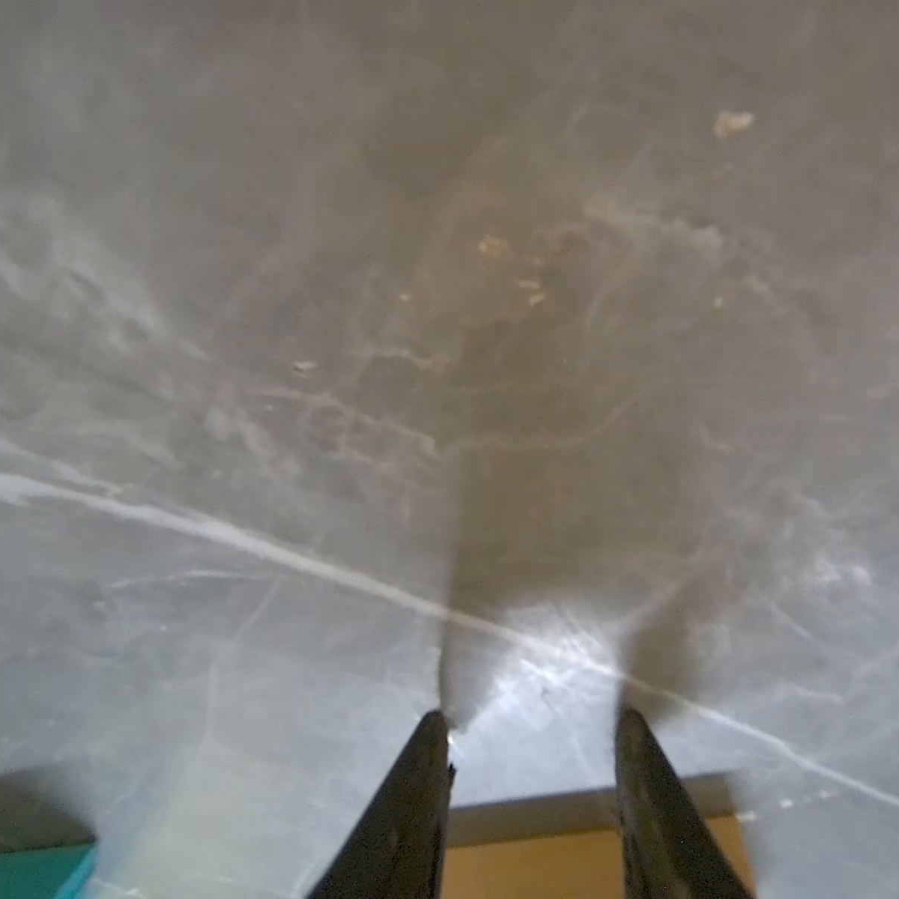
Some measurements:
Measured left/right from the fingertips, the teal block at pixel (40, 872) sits 11 centimeters left.
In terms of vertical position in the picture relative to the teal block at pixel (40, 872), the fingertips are further up.
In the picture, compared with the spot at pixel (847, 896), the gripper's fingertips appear higher.
